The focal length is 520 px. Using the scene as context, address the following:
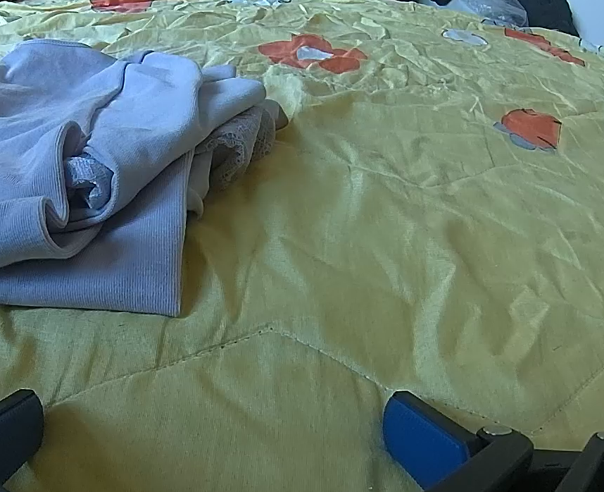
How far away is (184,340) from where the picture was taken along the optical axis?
6.40 inches

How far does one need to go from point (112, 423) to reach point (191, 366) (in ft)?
0.101

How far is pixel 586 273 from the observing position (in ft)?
0.715

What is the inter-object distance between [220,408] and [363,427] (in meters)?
0.042

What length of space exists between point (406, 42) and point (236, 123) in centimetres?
35.5

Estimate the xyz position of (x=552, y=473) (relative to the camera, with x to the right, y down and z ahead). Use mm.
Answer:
(47, 40, 81)

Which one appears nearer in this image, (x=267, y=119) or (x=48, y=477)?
(x=48, y=477)

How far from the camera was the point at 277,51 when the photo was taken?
1.462 ft

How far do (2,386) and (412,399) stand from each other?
12.2 centimetres

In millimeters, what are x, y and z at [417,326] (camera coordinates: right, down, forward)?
(41, 28, 179)

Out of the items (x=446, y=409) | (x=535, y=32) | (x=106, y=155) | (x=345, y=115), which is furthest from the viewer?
(x=535, y=32)

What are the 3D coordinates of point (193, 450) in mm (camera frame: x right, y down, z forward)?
(-28, 55, 132)

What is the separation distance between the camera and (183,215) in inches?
7.24

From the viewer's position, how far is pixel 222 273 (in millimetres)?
190

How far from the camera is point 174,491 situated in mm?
121

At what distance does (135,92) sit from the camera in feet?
0.922

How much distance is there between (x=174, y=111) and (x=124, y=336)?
10.1cm

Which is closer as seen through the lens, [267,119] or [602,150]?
[267,119]

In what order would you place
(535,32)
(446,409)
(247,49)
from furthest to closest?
(535,32), (247,49), (446,409)

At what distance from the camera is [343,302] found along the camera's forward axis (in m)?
0.185

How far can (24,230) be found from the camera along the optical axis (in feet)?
0.477

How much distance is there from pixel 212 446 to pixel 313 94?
0.890 feet

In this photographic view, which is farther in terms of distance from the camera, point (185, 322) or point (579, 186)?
point (579, 186)
